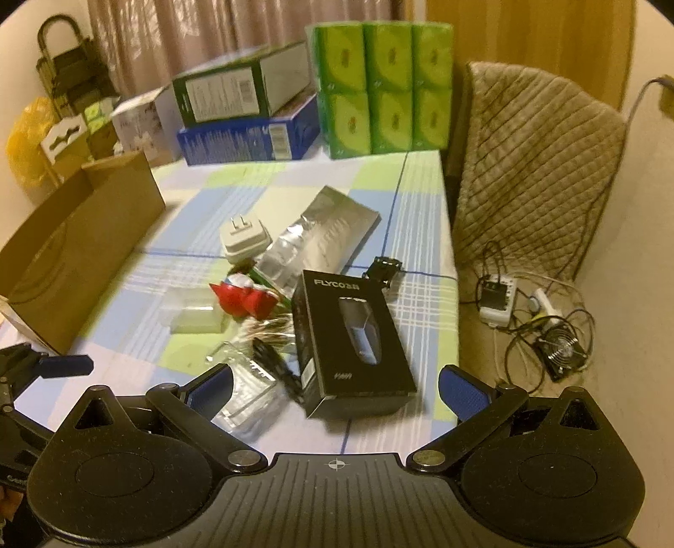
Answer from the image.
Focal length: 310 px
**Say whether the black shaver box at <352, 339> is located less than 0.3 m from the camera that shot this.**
Yes.

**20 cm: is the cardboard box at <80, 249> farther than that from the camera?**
Yes.

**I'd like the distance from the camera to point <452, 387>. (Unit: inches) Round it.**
Around 4 in.

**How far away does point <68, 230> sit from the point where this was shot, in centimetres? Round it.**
Around 30 cm.

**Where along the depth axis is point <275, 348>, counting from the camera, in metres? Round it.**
Around 0.30 m.

